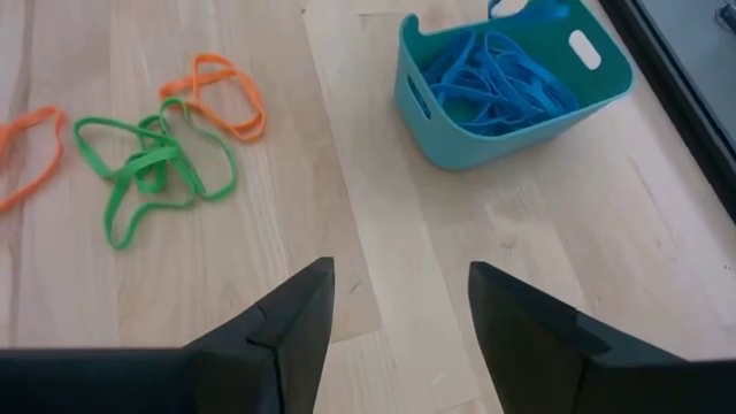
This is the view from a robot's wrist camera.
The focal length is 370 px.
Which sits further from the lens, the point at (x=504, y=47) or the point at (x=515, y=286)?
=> The point at (x=504, y=47).
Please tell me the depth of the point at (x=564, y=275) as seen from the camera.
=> 25.3 cm.
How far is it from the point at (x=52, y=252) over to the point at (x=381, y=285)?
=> 18.7 cm.
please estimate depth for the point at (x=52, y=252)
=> 20.6 cm.
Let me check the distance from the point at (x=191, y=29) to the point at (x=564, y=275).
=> 32.3 cm.
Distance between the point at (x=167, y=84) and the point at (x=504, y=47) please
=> 24.5 cm.
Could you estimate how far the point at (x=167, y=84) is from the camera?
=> 25.3 cm.
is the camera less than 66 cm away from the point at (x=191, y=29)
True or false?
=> True.
